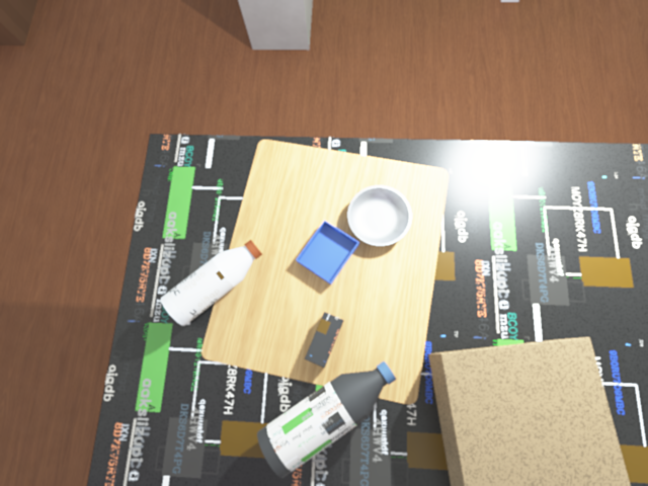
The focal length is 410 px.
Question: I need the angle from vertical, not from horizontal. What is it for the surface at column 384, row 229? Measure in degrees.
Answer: 88

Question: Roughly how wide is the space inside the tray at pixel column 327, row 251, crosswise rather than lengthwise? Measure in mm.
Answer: 62

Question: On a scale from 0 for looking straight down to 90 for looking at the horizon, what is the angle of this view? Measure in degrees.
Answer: 16

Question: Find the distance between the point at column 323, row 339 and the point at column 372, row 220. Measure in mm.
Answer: 204

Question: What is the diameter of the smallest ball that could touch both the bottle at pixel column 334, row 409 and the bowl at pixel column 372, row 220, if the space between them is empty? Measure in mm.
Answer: 171

